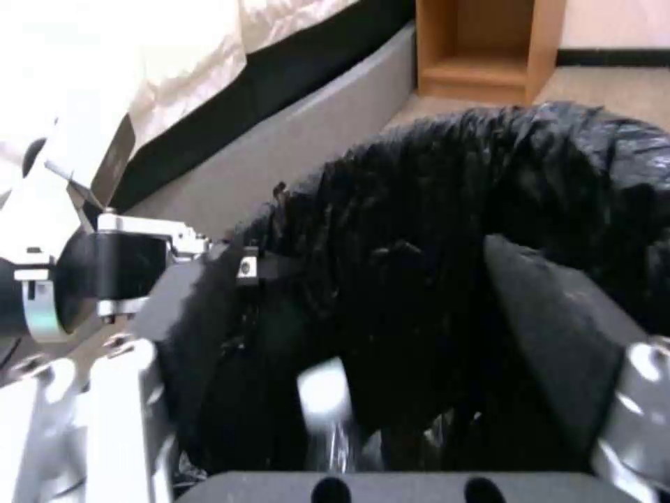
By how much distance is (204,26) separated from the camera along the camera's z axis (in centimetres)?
66.9

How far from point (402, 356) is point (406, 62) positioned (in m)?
1.165

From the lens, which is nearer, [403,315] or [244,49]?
[403,315]

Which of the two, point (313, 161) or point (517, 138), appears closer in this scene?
point (517, 138)

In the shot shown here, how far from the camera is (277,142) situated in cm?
90.8

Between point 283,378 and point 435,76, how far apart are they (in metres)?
1.224

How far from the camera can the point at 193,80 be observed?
68.6 centimetres

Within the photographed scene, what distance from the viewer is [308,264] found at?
23.8 cm

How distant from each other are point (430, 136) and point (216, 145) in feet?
2.372

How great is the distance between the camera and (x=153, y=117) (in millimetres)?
653

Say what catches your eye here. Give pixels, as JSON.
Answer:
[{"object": "bottle", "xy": [324, 411]}]

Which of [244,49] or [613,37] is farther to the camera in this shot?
[613,37]

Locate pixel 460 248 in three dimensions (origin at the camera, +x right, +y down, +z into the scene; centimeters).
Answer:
(7.4, -0.2, 20.6)

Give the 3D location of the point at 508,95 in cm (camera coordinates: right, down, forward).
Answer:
(56.3, -39.0, 112.2)

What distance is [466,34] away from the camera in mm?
1384

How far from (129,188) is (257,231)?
23.44 inches

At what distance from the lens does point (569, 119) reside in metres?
0.138

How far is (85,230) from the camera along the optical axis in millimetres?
180
